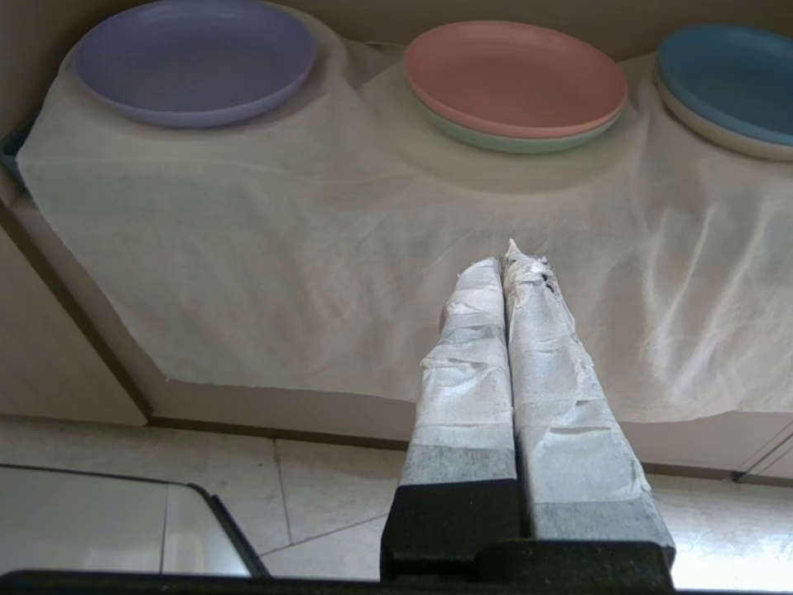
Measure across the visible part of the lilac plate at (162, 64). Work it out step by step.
Actual size ~ 19.9 cm
Endpoints: (69, 64), (314, 64)
Apparent size = 314 - 69 = 245 px
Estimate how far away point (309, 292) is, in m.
0.47
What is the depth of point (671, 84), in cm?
46.1
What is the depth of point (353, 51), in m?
0.53
